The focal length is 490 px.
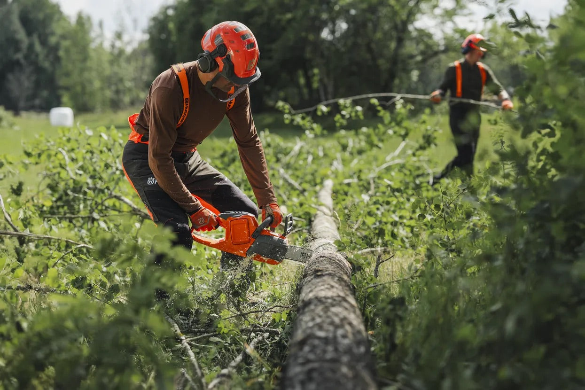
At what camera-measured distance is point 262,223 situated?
309cm

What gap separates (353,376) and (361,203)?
10.9 ft

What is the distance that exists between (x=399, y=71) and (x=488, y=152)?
71.2ft

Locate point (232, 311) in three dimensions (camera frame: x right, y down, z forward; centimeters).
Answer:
(-35, 68, 291)

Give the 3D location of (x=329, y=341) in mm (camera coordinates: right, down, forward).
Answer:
(135, 540, 1818)

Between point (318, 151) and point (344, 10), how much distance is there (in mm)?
15574

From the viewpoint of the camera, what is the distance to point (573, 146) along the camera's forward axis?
1632 millimetres

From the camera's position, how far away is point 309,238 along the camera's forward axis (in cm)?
372

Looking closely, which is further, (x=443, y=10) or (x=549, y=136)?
(x=443, y=10)

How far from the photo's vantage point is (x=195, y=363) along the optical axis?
7.14ft

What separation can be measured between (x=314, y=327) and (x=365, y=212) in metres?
2.45

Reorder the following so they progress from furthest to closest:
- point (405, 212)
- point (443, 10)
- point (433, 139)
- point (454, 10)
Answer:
point (443, 10)
point (454, 10)
point (433, 139)
point (405, 212)

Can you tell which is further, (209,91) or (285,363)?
(209,91)

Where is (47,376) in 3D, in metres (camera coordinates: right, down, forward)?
(-1.00, 0.74, 2.02)

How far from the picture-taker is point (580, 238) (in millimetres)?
1793

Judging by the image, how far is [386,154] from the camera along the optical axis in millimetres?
9359

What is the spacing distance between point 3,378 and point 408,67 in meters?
23.2

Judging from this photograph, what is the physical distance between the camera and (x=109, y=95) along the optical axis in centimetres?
4678

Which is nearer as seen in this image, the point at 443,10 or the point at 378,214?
the point at 378,214

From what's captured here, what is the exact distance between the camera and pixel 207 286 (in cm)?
317

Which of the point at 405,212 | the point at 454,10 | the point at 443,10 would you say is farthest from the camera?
the point at 443,10

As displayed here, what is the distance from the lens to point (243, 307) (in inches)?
121

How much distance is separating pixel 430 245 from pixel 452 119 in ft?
15.1
